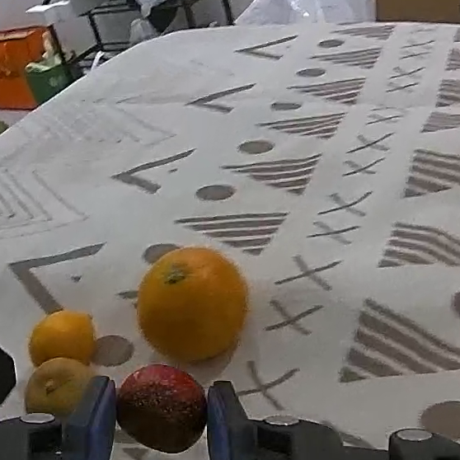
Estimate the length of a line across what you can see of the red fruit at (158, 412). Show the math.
Actual span ≈ 1.8 cm
Endpoints: (143, 444), (180, 370)
Span in the image = √((180 - 143)² + (444 - 370)²) = 83 px
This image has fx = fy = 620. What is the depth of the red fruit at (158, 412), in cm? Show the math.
Depth = focal length × actual span / span in the image = 620 × 1.8 / 83 = 13.4 cm
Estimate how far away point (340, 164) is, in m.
0.28
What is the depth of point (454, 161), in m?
0.25
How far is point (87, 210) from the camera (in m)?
0.31
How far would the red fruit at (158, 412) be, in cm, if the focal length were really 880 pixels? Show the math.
Depth = focal length × actual span / span in the image = 880 × 1.8 / 83 = 19.1 cm
